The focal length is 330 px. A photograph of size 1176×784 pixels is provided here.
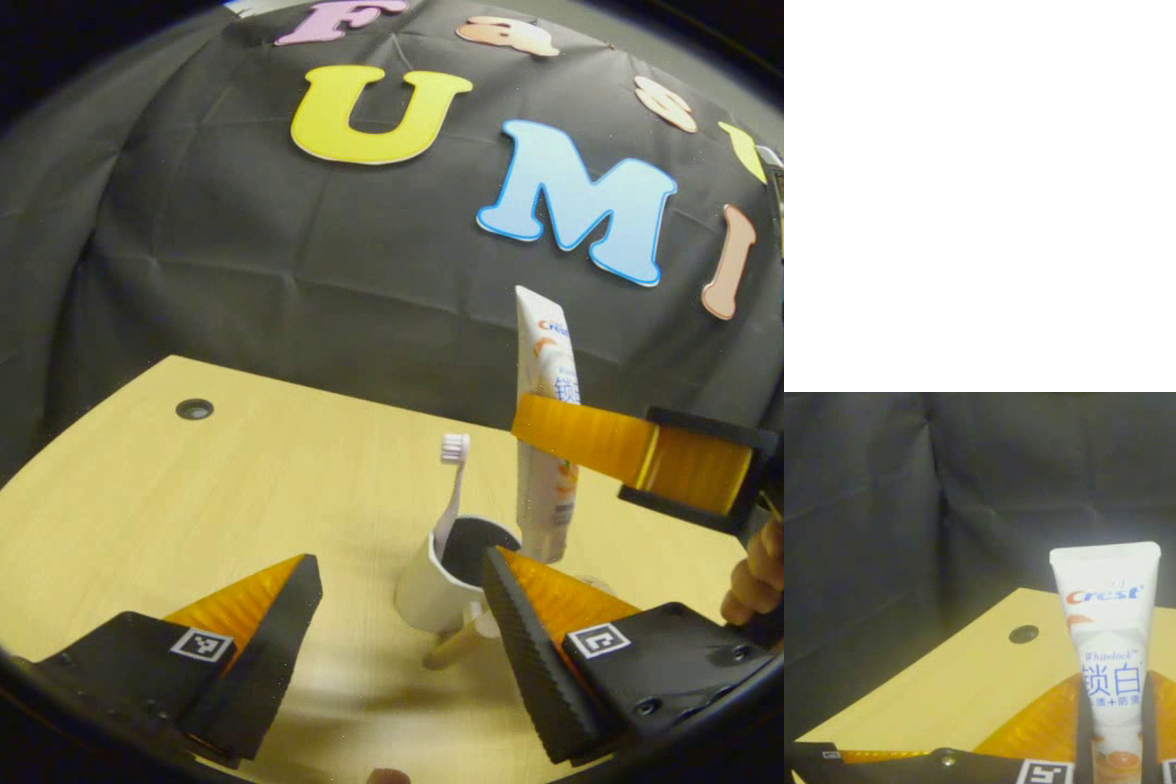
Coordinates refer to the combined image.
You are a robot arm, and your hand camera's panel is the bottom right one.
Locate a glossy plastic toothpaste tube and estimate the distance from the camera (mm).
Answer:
[1106,652], 114 mm

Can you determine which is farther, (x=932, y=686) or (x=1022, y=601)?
(x=1022, y=601)

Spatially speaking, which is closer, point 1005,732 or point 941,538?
point 1005,732

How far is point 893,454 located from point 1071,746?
37.15 inches

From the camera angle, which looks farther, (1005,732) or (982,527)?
(982,527)

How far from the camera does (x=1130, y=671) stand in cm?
11.4

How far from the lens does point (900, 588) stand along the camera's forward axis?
94.1 centimetres

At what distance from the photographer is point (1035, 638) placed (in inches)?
21.64

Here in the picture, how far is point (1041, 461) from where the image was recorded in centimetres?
64.8

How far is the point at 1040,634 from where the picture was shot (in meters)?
0.56

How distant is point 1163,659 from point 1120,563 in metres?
0.37

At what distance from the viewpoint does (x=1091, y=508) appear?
1.988ft

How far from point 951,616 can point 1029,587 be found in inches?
12.58

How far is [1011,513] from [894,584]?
41.1 centimetres

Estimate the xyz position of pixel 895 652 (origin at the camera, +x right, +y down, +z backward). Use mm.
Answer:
(-273, 222, -964)

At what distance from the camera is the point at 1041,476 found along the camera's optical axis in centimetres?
66.8

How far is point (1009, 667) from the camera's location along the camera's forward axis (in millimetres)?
501

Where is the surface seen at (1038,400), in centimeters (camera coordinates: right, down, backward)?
(9.0, -44.4, -57.7)
